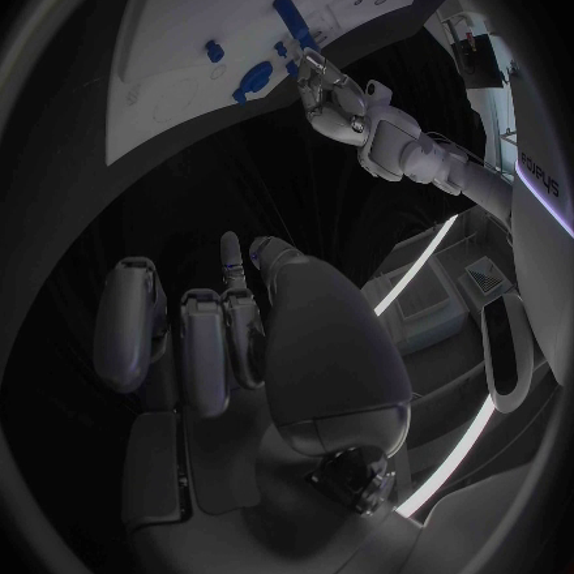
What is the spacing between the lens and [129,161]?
0.519ft

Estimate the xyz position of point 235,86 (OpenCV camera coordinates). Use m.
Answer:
(-0.080, -0.267, 0.207)

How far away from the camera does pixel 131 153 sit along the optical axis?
14.7 cm

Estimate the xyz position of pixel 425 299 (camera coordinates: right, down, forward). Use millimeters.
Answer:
(1682, 131, 1753)

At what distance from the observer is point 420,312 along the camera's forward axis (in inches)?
67.48

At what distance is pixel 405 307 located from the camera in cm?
170.4

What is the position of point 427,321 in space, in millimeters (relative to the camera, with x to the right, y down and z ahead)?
(1698, 343, 1733)

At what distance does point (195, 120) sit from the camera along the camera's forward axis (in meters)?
0.215

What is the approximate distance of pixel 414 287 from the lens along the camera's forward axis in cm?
171.4

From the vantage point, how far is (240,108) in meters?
0.311

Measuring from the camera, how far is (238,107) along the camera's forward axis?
0.976ft

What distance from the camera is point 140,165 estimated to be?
0.621 ft
